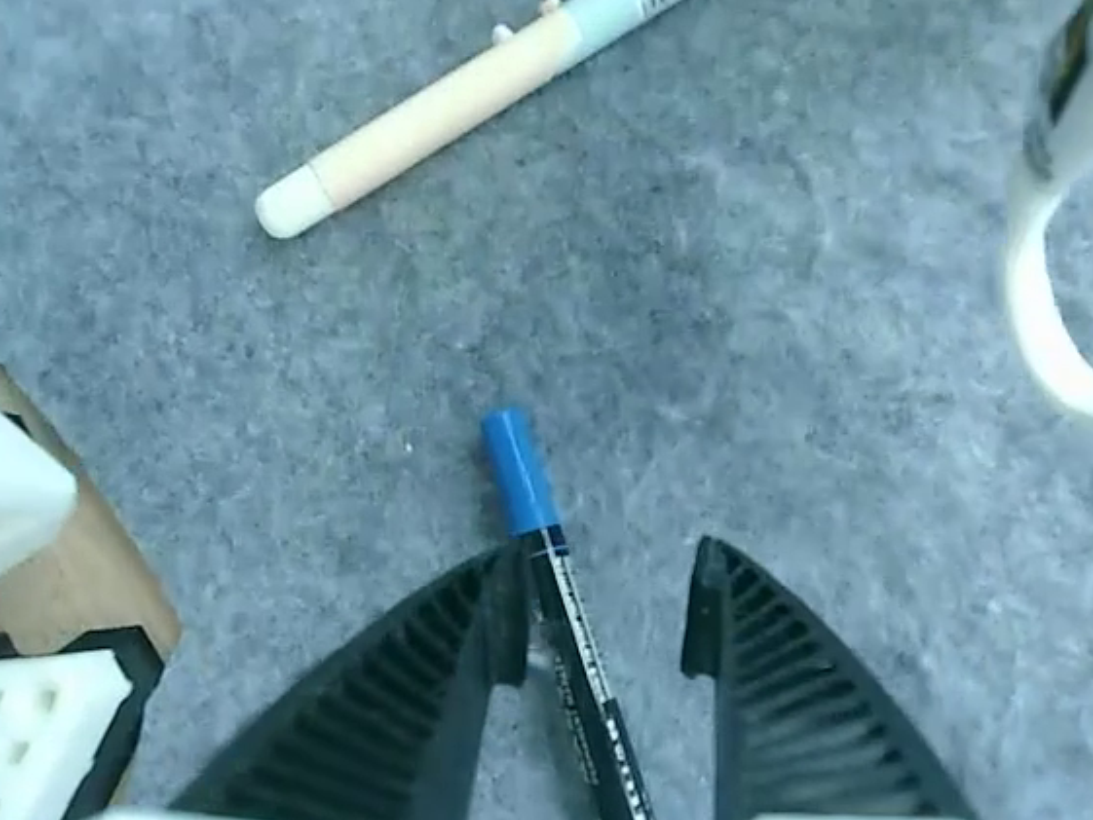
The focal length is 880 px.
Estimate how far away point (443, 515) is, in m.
0.180
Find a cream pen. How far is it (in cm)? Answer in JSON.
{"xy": [513, 73], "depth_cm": 18.9}
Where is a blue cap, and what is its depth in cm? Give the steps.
Pixel: (521, 472)
Opposite edges: (501, 410), (535, 530)
Size in pixels = sqrt((535 - 501)**2 + (530 - 410)**2) = 125 px
Physical size ~ 2.5 cm
Distance = focal length * physical size / size in pixels = 880 * 2.5 / 125 = 17.6 cm
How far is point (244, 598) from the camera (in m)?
0.179
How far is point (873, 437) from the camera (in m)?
0.180
